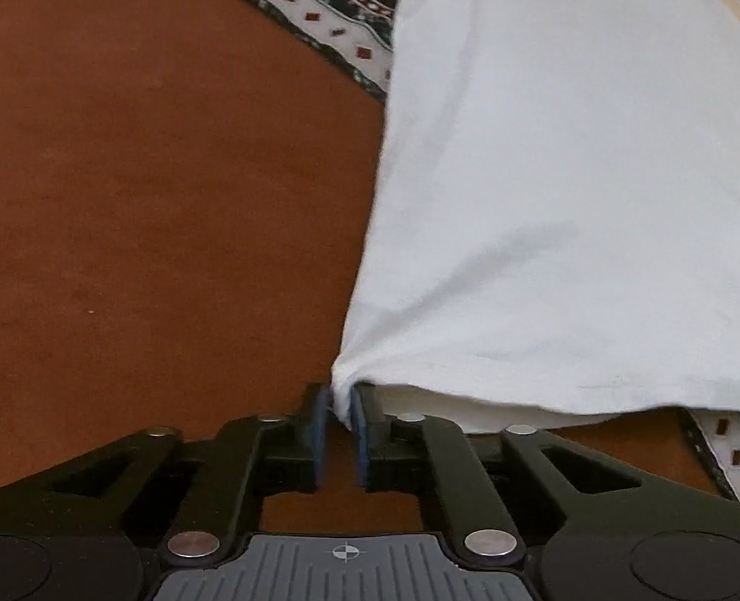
(1) The surface at 53,380 to the white T-shirt at 592,169, how far (cm)? Spell it out.
Solution: Twenty-four centimetres
(2) Between the surface at 676,293 and the surface at 707,309, what's the distance (cm)? Spell it out.
Solution: Two centimetres
(3) How far away does the surface at 523,444 sit from the point where this was shot (cm)? Spell it out.
Solution: Nine centimetres
(4) Okay, the surface at 53,380 versus the surface at 115,2: which one's closer to the camera?
Solution: The surface at 53,380
(5) Could you work out the distance between the surface at 494,207 and the surface at 115,2 (cm)? Spell it out.
Solution: Twenty-five centimetres
(6) Checking: how far is the white T-shirt at 592,169 from my camera right now (cm)? Spell it out.
Solution: Twenty-one centimetres
(7) depth of the surface at 707,309
(in cm) Spell it out.
Solution: Nineteen centimetres
(8) Checking: how far is the surface at 134,200 from my camera right now (cm)? Spell it out.
Solution: Twenty centimetres
